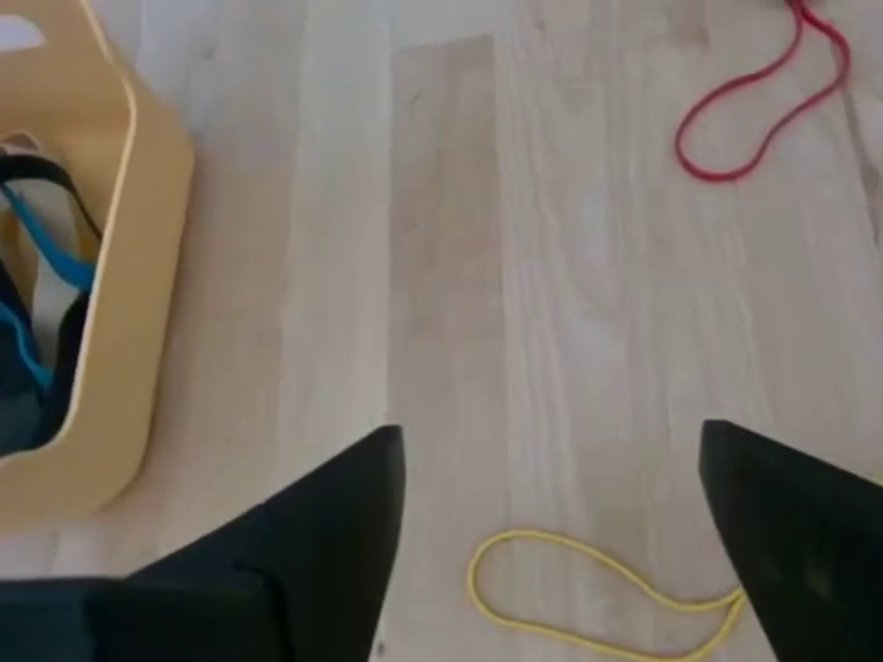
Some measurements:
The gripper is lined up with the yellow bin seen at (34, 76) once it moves 21.0 cm left and 7.5 cm up.
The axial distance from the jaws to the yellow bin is 18.1 cm.
